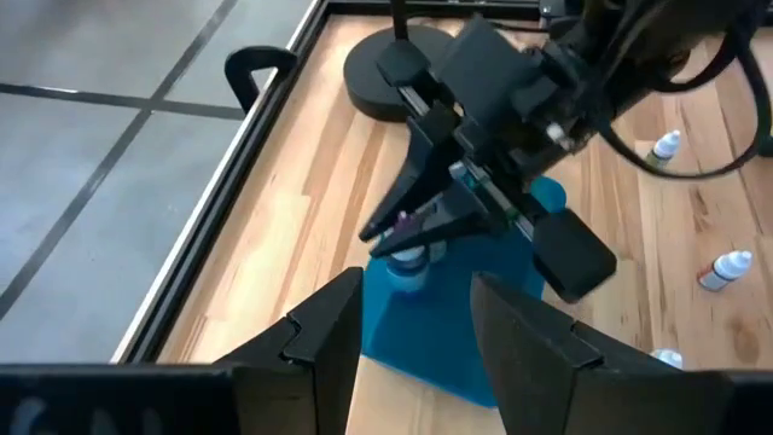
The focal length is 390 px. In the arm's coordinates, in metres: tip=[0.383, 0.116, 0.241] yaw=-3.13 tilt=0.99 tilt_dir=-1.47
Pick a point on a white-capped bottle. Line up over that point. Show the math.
White-capped bottle: pixel (728, 267)
Spot straight below the gripper: (447, 427)
Offset right in the image ≈ 0.226 m
Offset up in the image ≈ 0.099 m
Image right, in the arm's axes = (cos(yaw), sin(yaw)) = (cos(-3.13), sin(-3.13)) = (-1.000, -0.012)
Image up, in the arm's axes = (-sin(yaw), cos(yaw)) = (0.012, -1.000)
Move = offset right × image right + offset up × image up = 0.226 × (-1.000, -0.012) + 0.099 × (0.012, -1.000) = (-0.225, -0.102) m
Goal = tip + move = (0.383, 0.116) + (-0.225, -0.102) = (0.158, 0.014) m
Length of the move = √((-0.225)² + (-0.102)²) = 0.247 m
Already lined up (within 0.02 m)? 0.247 ≥ 0.02, so no
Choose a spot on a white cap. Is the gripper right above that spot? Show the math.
White cap: pixel (669, 143)
Spot straight below the gripper: (447, 427)
Offset right in the image ≈ 0.225 m
Offset up in the image ≈ 0.220 m
Image right, in the arm's axes = (cos(yaw), sin(yaw)) = (cos(-3.13), sin(-3.13)) = (-1.000, -0.012)
Image up, in the arm's axes = (-sin(yaw), cos(yaw)) = (0.012, -1.000)
Move = offset right × image right + offset up × image up = 0.225 × (-1.000, -0.012) + 0.220 × (0.012, -1.000) = (-0.222, -0.223) m
Goal = tip + move = (0.383, 0.116) + (-0.222, -0.223) = (0.161, -0.107) m
Length of the move = √((-0.222)² + (-0.223)²) = 0.315 m
Lined up (within 0.02 m)? 0.315 ≥ 0.02, so no
